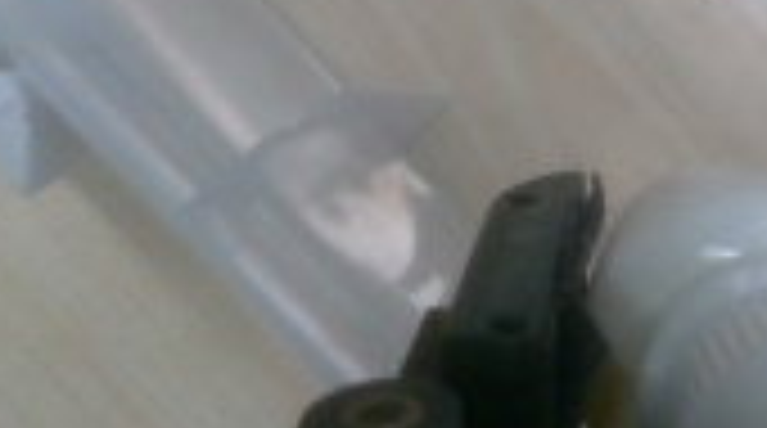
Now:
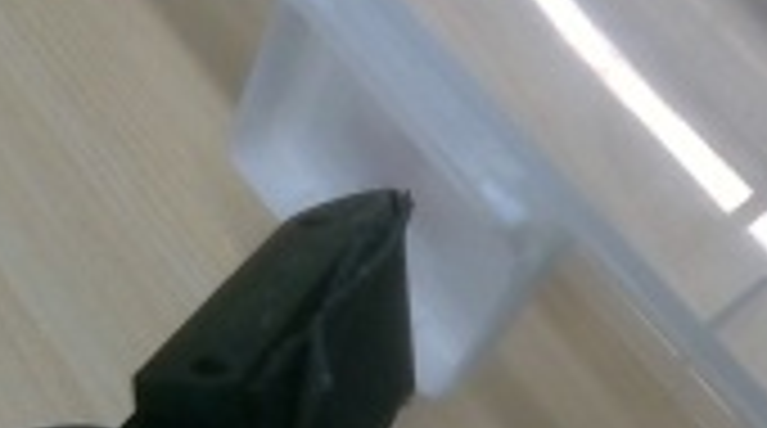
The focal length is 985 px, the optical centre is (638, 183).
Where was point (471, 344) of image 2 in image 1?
[25, 151]
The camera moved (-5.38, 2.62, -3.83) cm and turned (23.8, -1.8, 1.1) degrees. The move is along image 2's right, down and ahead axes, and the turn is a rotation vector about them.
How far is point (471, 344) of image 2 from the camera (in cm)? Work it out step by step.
In image 1: (25, 151)
Lens distortion: small
Corrected for the turn = (25, 151) rotated by (-23.8, 1.8, -1.1) degrees = (25, 589)
Disparity in x = 25 − 471 = -446 px
Pixels from centre = 25 − 638 = -613 px
Depth = (focal length × move right − pixels from centre × move ahead) / disparity = (985 × (-5.38) − (-613) × (-3.83)) / (-446) = (-5299.3 − 2347.79) / (-446) = -7647.09 / (-446) = 17.1 cm
